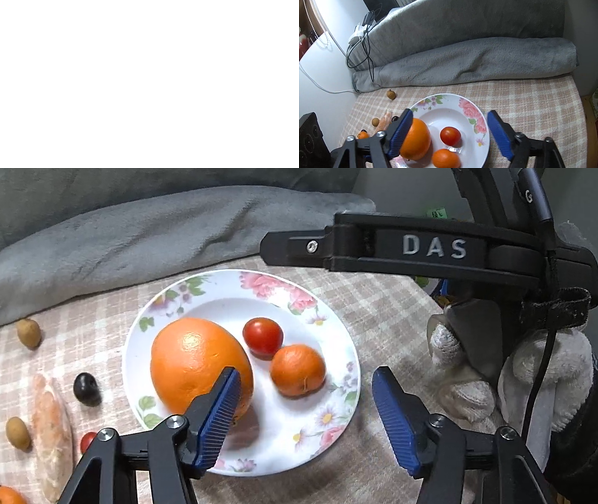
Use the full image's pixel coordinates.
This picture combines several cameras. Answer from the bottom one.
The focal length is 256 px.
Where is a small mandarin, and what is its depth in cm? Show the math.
Location: (297, 370)
Edges: (271, 378), (324, 362)
Size in pixels = sqrt((324 - 271)**2 + (378 - 362)**2) = 55 px
True size ~ 3.9 cm
Distance from the camera = focal length * true size / size in pixels = 256 * 3.9 / 55 = 18.2 cm
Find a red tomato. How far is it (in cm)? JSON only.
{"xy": [263, 336], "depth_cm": 18.9}
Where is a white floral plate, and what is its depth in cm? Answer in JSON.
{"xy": [337, 320], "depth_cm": 22.2}
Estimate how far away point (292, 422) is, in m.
0.165
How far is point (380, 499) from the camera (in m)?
0.143
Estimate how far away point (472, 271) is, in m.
0.067
